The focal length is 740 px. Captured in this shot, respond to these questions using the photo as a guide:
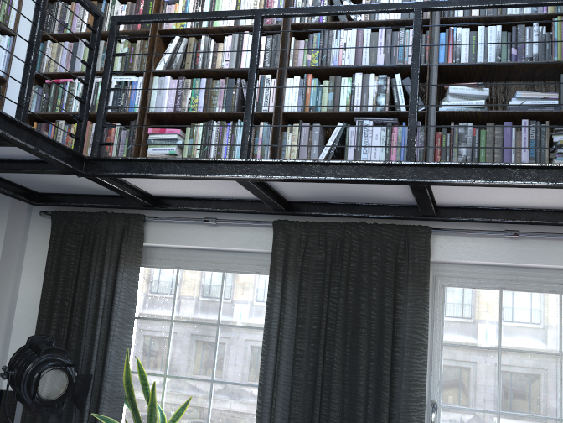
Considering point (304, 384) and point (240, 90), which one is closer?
point (304, 384)

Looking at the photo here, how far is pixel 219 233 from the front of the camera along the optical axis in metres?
4.69

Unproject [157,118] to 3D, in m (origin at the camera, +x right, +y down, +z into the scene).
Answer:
(-0.81, -0.60, 4.76)

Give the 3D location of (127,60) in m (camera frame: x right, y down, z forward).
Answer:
(-1.01, -1.00, 4.83)

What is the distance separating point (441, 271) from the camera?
14.5ft

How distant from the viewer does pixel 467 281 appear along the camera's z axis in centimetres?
435

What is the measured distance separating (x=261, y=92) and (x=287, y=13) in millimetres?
767

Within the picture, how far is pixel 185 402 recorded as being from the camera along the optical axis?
180 inches

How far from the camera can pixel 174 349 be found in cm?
476

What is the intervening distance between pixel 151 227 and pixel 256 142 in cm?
94

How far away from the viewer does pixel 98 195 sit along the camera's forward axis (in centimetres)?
488

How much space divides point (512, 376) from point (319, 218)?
140 cm

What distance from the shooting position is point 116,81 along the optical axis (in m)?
4.81

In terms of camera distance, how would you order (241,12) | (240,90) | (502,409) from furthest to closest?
(240,90), (502,409), (241,12)

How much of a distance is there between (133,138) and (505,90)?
2295 mm

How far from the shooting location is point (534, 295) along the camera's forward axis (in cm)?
426

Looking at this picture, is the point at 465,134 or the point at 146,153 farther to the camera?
the point at 146,153

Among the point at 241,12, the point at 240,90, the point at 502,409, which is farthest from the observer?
the point at 240,90

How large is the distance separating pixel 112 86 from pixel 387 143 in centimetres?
185

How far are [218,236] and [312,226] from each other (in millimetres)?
642

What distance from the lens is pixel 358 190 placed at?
13.4 ft

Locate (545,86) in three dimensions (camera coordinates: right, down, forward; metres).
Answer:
(1.54, -0.73, 4.33)
